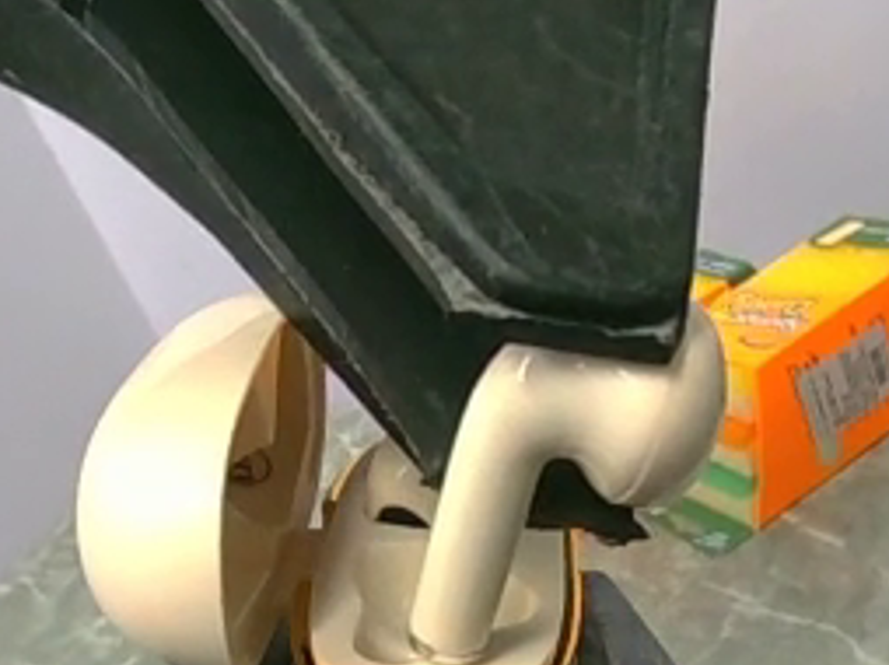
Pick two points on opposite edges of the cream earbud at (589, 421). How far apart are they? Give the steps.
True span ~ 2.7 cm
Edges: (424, 558), (710, 322)
Apparent span = sqrt((710 - 424)**2 + (558 - 322)**2) = 371 px
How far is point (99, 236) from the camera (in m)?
0.948
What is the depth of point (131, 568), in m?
0.099
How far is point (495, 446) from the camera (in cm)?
9.4
